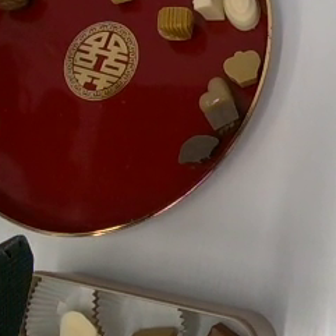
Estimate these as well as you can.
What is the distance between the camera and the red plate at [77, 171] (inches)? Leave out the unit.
17.8
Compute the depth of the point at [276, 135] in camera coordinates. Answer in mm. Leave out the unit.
400
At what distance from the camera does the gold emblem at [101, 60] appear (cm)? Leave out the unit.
46.8
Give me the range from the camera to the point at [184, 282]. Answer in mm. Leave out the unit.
402
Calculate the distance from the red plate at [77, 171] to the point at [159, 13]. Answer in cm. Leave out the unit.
14.3
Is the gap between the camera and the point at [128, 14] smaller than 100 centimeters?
Yes
